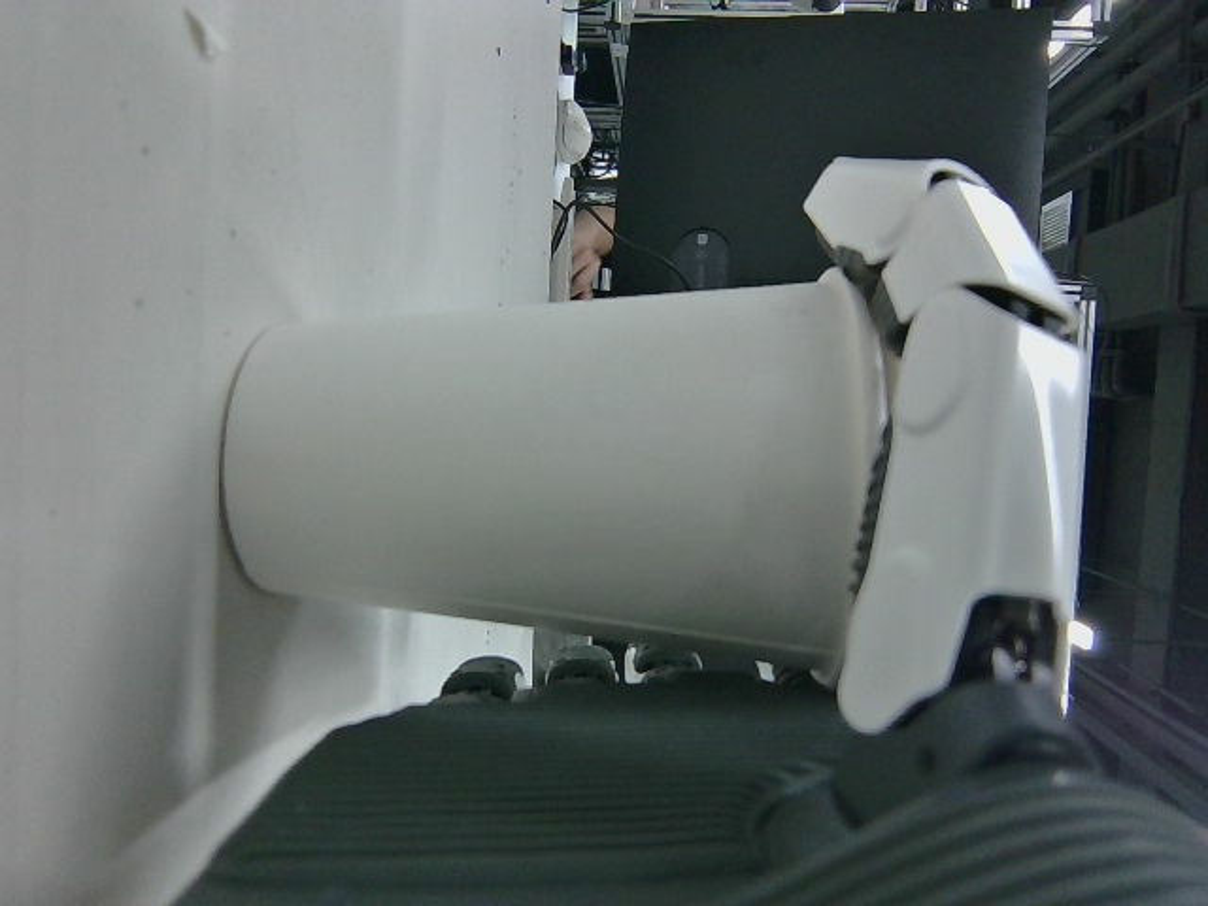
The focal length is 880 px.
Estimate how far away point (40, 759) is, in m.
0.110
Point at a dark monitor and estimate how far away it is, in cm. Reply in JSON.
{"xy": [740, 104], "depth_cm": 67.1}
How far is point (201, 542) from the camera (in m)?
0.145
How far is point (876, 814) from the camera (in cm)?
7.4
